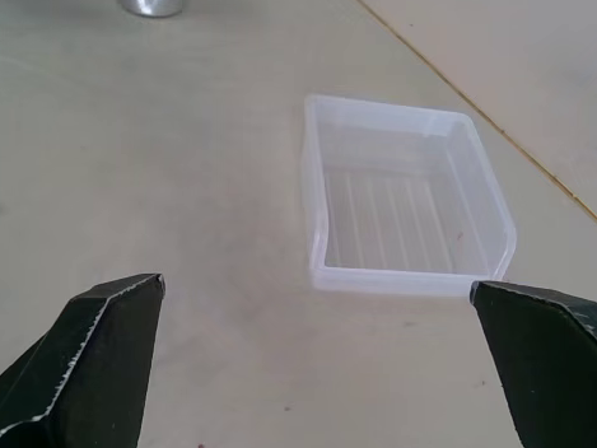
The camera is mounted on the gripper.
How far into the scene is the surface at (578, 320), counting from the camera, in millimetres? ~74 millimetres
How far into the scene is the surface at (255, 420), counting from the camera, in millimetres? ~210 millimetres
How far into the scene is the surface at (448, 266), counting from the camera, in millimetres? ~288 millimetres
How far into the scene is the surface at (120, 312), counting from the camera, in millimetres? ~77 millimetres
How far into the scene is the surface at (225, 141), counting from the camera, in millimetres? ~313 millimetres
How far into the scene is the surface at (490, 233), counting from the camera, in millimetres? ~276 millimetres
